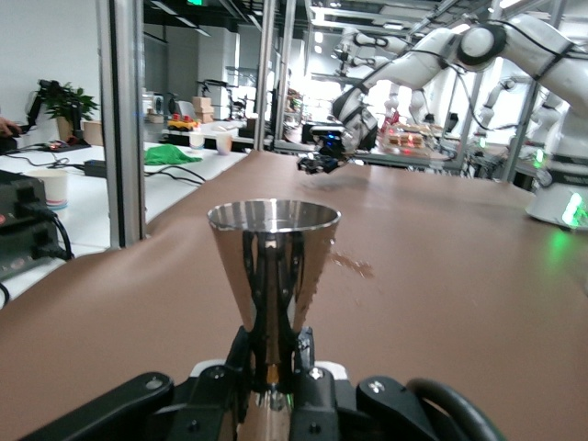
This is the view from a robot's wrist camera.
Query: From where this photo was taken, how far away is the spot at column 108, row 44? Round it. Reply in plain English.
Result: It's 42cm away.
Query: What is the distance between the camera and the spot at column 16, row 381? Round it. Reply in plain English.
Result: 30cm.
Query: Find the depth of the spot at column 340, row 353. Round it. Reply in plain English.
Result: Maybe 38cm.
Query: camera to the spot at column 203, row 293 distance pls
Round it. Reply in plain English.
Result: Its depth is about 46cm.
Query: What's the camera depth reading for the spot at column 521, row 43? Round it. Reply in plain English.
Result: 93cm, roughly.
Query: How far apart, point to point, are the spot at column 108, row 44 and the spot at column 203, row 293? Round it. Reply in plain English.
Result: Close to 32cm.
